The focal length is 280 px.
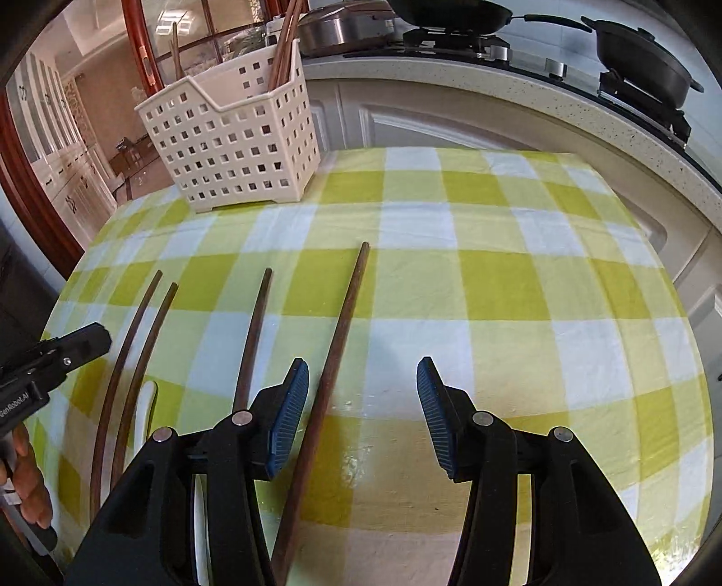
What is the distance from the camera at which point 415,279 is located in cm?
17.6

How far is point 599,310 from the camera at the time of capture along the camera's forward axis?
14.2 centimetres

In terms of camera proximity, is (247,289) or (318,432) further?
(247,289)

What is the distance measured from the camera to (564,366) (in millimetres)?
127

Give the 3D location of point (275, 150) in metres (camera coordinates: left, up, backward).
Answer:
(0.073, 0.123, -0.200)

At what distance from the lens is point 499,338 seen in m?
0.144

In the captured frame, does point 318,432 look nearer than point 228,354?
Yes

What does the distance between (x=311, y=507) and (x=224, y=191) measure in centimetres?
27.2

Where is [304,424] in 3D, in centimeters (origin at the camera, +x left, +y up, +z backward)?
(3.0, -6.5, -13.1)

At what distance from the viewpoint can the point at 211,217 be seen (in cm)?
25.6

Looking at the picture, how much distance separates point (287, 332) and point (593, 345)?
194 millimetres

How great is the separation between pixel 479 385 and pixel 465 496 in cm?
5.8

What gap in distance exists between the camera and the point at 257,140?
189mm

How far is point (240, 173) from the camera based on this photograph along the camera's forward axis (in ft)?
0.715

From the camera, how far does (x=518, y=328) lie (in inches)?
5.74

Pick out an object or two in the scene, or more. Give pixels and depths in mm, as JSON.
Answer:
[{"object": "green-and-white checked tablecloth", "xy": [496, 280], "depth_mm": 168}, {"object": "perforated cream plastic basket", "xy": [235, 149], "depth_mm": 196}]

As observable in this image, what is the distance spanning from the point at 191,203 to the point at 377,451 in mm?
298

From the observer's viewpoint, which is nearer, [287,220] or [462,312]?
[462,312]
